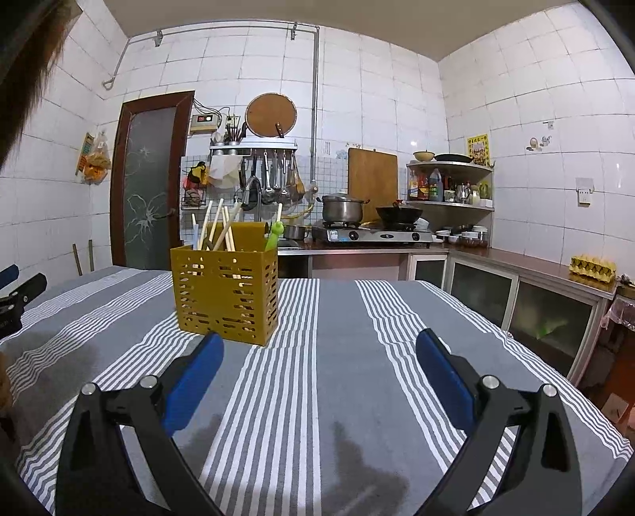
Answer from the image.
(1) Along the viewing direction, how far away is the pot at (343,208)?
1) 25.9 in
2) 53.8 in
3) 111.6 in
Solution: 2
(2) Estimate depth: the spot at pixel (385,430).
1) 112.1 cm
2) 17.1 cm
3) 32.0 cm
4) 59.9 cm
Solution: 2
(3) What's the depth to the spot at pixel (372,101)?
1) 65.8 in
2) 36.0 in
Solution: 1
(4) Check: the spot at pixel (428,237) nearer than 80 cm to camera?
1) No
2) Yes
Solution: 1
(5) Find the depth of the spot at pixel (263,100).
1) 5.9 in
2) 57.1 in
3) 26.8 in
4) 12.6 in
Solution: 2
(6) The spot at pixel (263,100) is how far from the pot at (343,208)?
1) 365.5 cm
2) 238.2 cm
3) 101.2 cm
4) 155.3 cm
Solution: 3
